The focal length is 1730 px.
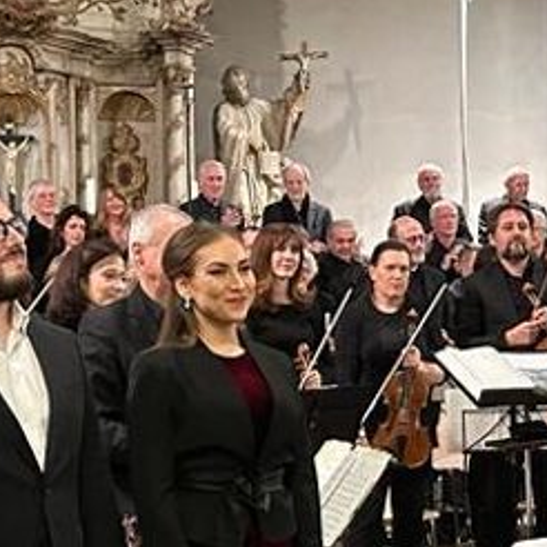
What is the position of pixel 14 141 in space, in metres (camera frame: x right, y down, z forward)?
(-2.09, -1.07, 14.27)

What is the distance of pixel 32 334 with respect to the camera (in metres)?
3.62

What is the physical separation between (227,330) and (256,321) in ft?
10.5

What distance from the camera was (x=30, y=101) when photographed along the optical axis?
14.7 metres

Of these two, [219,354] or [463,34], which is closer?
[219,354]

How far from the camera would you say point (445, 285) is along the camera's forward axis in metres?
8.24

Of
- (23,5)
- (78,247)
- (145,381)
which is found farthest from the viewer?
(23,5)

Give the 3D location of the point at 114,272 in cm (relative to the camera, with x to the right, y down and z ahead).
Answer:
(-53, 0, 588)

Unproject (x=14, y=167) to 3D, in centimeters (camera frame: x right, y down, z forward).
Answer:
(-214, -87, 1457)

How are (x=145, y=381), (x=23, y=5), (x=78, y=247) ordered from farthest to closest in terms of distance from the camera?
1. (x=23, y=5)
2. (x=78, y=247)
3. (x=145, y=381)

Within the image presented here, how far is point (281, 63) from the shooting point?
16826 millimetres

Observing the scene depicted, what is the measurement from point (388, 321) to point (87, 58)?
8516 millimetres

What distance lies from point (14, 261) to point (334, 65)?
13541 millimetres

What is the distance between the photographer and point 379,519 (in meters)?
7.20

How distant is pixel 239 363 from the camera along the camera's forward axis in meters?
3.62

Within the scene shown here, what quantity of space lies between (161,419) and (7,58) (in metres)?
11.4

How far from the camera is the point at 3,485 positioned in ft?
11.2

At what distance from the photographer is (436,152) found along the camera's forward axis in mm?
16752

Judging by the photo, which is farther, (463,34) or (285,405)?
(463,34)

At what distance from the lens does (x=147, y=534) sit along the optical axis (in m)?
3.47

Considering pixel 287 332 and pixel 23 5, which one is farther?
pixel 23 5

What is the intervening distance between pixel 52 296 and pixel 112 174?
29.7 feet

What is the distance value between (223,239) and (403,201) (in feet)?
43.1
